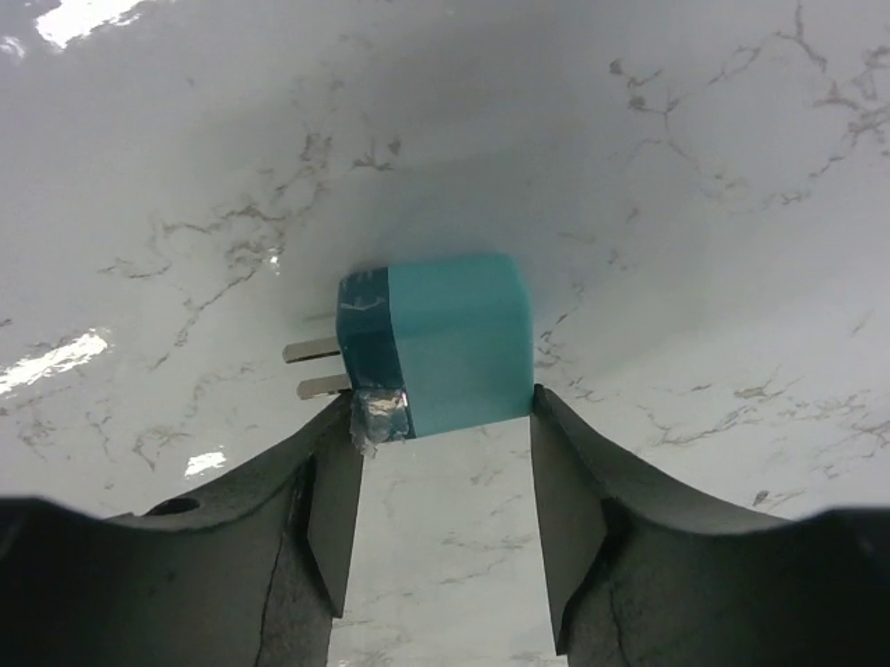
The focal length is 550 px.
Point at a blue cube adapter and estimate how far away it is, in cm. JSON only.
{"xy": [434, 334], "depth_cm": 12.3}
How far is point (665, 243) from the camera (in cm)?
14.9
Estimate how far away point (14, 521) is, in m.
0.034
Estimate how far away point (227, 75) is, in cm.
10.9
